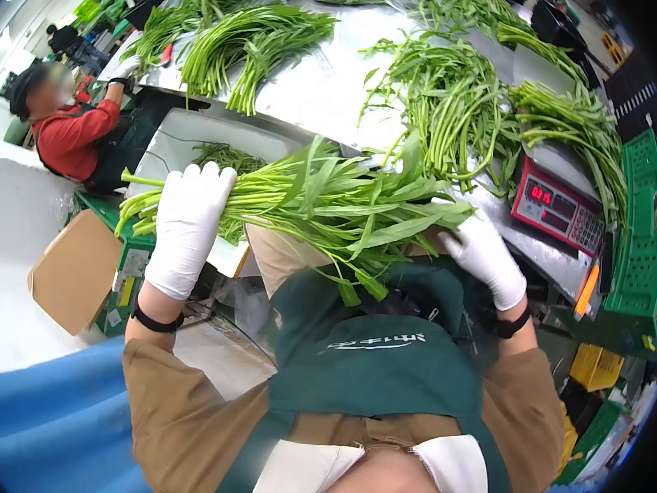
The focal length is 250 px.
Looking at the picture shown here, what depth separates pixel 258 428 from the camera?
0.185m

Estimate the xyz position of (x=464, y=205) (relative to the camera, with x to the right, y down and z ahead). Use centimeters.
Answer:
(19.8, -5.7, 32.4)

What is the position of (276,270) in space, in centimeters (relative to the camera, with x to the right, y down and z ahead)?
(-11.1, 5.1, 53.3)

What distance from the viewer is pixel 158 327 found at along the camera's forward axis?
25.9 centimetres

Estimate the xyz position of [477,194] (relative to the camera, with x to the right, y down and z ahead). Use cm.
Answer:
(29.2, -9.7, 42.0)

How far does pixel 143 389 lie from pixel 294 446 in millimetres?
196

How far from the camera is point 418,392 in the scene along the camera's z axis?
0.738 ft

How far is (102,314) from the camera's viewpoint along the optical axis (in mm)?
584

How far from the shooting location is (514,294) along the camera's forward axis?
0.281m

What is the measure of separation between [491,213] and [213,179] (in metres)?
0.477

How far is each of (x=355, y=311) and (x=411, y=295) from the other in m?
0.129

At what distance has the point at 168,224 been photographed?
22.7cm

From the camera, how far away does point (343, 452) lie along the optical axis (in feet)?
0.475

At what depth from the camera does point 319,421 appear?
19.9 centimetres

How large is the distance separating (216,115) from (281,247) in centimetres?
62.6

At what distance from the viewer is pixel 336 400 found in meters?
0.226
